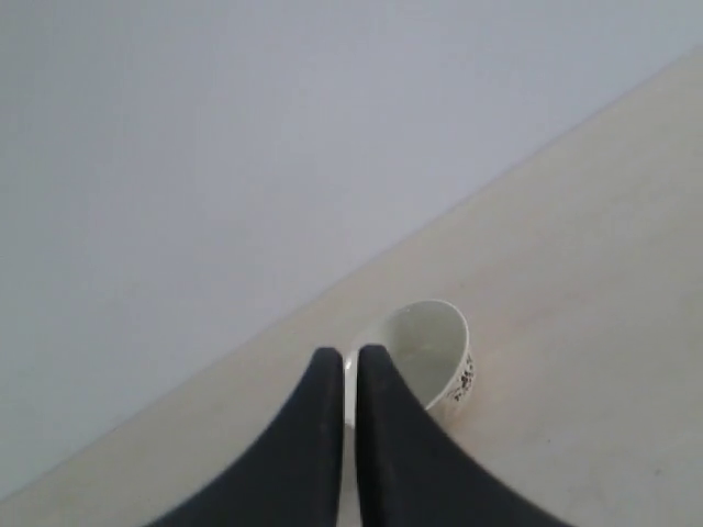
The gripper's remaining advance to be level with the white bowl near 434,349 is 12.3 inches.
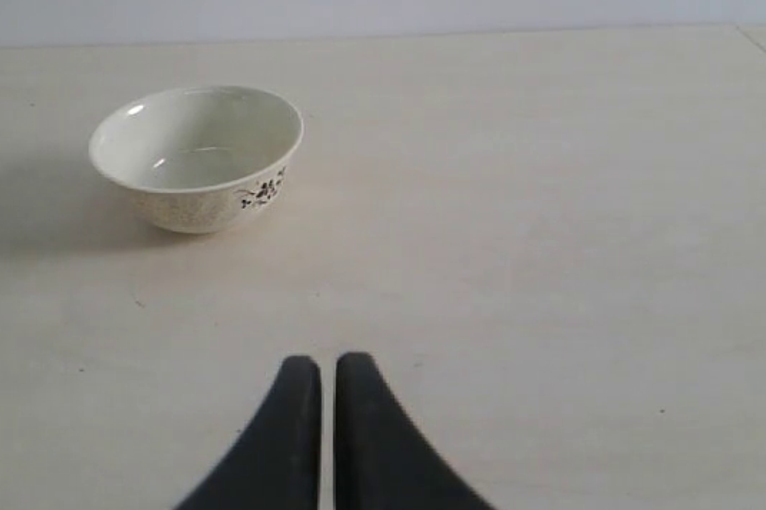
The gripper's remaining advance to be level with the white bowl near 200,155 is 14.1 inches.
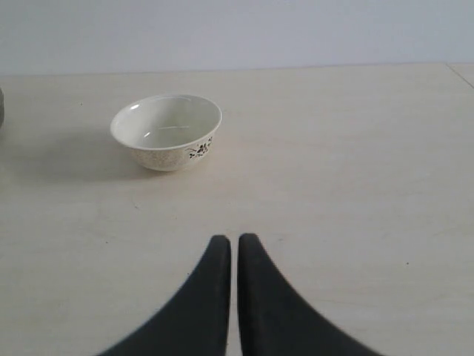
The gripper's remaining advance to be level with the white bowl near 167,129 is 14.1 inches.
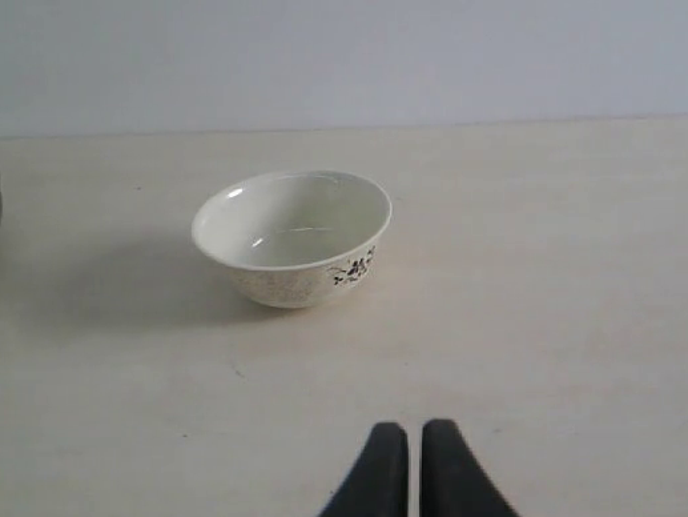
The gripper's remaining advance to be level with the white bowl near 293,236 is 14.0 inches.
